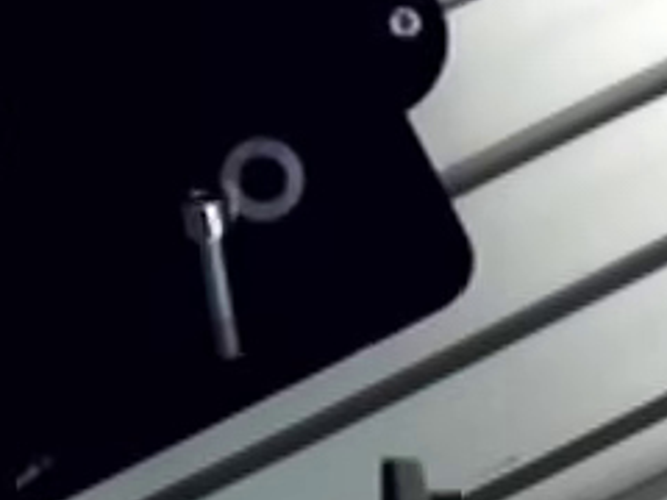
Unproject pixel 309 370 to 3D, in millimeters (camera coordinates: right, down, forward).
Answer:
(-7, 35, 306)

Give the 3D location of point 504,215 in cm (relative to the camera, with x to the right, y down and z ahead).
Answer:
(5.0, -1.1, 31.2)

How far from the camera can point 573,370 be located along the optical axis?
12.94 inches

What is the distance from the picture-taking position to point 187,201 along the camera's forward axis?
0.291 meters

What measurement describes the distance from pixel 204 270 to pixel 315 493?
87 millimetres

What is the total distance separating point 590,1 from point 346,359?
0.424ft

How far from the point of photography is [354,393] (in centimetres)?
32.6

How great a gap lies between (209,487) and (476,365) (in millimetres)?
94

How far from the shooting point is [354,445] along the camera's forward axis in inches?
13.03

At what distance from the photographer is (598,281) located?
326 millimetres

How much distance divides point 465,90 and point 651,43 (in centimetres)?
5.7

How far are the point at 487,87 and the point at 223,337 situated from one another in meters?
0.104

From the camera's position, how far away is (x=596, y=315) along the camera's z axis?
323mm

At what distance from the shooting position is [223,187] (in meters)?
0.294

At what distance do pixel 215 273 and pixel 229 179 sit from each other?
0.087ft

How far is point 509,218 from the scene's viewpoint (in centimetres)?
31.2

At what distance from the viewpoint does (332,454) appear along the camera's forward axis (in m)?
0.331

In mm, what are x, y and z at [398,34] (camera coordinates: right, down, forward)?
(18, -58, 284)
